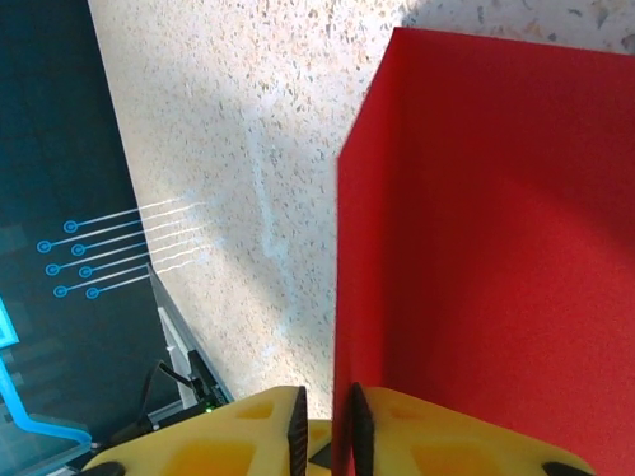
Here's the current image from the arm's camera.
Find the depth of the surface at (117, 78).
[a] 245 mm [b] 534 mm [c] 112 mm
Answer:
b
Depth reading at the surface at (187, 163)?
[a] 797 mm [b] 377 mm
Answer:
b
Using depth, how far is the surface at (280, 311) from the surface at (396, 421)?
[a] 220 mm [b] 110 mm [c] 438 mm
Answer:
a
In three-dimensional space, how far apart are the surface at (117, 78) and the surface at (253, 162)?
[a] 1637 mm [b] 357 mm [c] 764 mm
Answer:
b
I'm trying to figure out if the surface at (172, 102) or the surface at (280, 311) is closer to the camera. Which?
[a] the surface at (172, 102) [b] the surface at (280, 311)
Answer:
b
